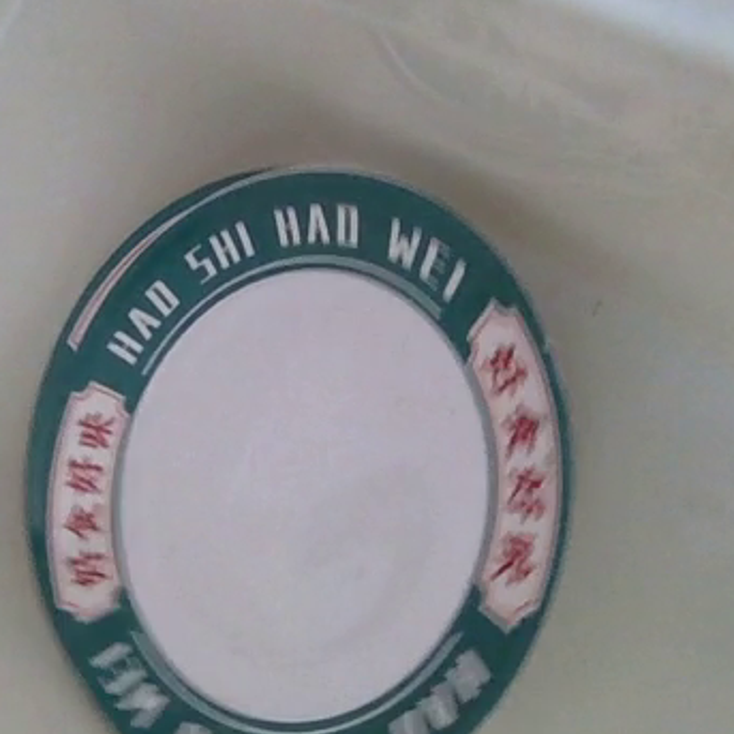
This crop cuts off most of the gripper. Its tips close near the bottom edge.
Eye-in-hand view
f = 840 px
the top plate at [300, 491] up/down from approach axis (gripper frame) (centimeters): down: 6.6
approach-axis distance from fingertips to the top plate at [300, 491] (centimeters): 14.9
